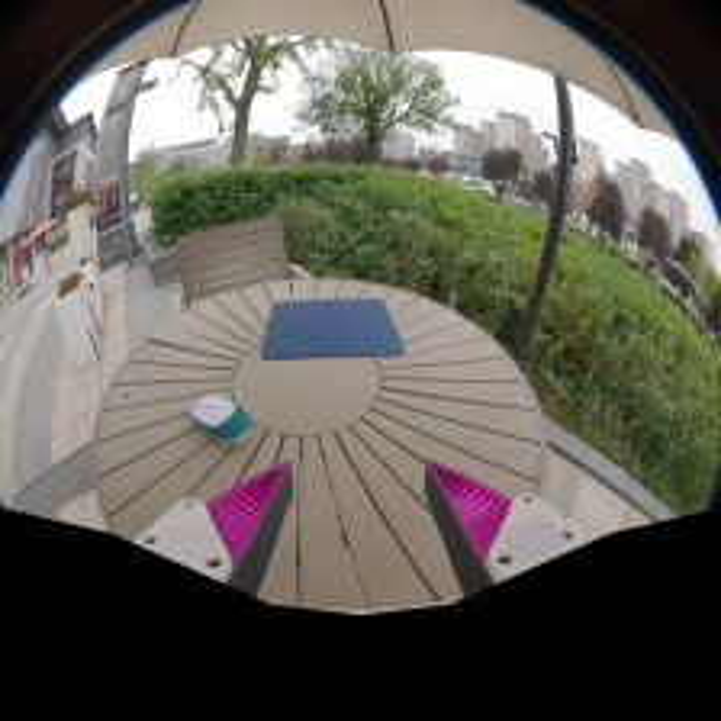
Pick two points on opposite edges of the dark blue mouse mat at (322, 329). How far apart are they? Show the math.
True span ≈ 24.6 cm
Edges: (268, 329), (394, 329)
Span in pixels = 394 - 268 = 126 px
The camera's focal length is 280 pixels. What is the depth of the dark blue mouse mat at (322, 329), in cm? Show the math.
Depth = focal length · true span / span in pixels = 280 · 24.6 / 126 = 54.7 cm
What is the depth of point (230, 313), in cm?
57.3
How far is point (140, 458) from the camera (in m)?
0.273
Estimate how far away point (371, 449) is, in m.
0.338
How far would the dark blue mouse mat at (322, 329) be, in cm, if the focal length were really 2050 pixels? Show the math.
Depth = focal length · true span / span in pixels = 2050 · 24.6 / 126 = 400.2 cm
